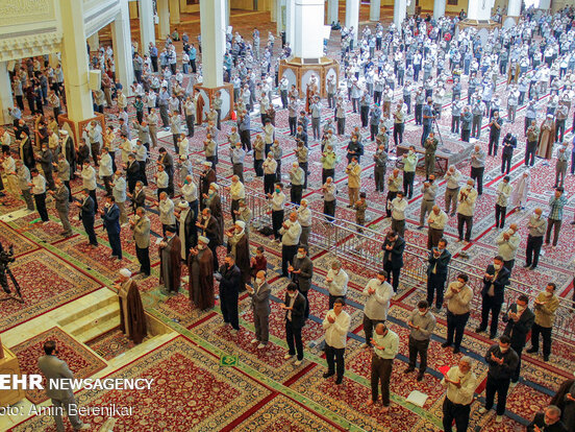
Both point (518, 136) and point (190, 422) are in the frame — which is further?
point (518, 136)

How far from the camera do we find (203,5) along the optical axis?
59.3ft

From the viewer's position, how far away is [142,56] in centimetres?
2512

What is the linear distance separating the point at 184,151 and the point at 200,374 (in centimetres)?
680

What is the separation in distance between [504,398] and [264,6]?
41.9m

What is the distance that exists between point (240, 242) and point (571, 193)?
7.89 m

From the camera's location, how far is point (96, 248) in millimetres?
11312

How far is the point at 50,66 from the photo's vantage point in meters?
22.1

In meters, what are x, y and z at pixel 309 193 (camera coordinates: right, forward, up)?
(0.47, 13.71, 0.47)

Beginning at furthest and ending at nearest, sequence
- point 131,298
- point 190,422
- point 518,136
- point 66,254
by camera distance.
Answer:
1. point 518,136
2. point 66,254
3. point 131,298
4. point 190,422

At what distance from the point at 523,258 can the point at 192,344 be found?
19.4 feet

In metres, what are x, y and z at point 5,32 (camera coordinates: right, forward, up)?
(-5.77, 13.27, 3.74)

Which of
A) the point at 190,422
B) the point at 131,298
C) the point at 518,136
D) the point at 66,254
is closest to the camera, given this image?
the point at 190,422

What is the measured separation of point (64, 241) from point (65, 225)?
28 cm

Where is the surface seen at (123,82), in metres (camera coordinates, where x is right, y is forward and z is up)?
(-5.58, 22.06, 4.52)

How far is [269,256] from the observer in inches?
436

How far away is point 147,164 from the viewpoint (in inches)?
581

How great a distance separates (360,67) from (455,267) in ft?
47.6

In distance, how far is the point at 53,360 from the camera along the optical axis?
22.1ft

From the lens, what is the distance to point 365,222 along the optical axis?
12.2 meters

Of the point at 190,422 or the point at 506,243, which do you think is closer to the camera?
the point at 190,422

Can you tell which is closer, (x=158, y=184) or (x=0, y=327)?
(x=0, y=327)

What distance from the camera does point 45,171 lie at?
13538 mm
